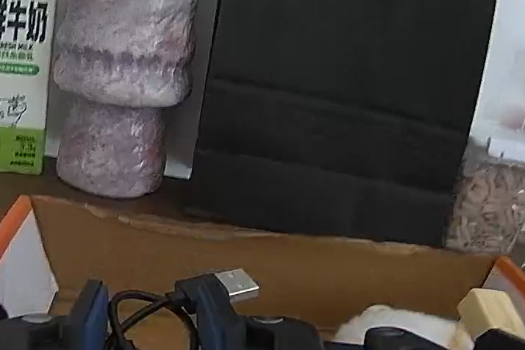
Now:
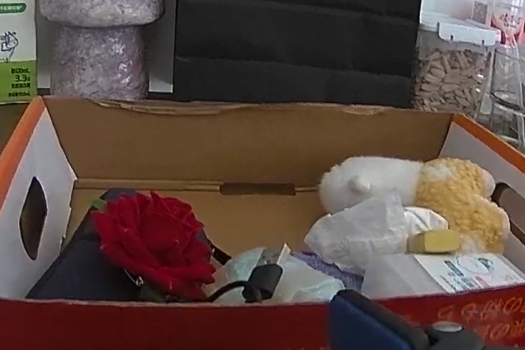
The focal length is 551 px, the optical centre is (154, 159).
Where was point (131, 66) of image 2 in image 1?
[146, 150]
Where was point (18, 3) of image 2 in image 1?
[31, 65]
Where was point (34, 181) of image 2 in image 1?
[1, 305]
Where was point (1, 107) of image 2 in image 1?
[1, 175]
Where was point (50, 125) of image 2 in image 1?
[35, 228]
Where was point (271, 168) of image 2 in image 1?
[282, 303]
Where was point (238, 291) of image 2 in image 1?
out of view
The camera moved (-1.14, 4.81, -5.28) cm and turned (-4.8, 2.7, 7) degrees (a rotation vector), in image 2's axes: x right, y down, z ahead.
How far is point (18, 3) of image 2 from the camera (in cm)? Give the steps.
Match in image 1: (31, 65)
Lens distortion: too large to triangulate
Depth ≈ 54.9 cm
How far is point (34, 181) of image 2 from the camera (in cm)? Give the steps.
Match in image 1: (1, 305)
Lens distortion: too large to triangulate
Depth ≈ 30.8 cm
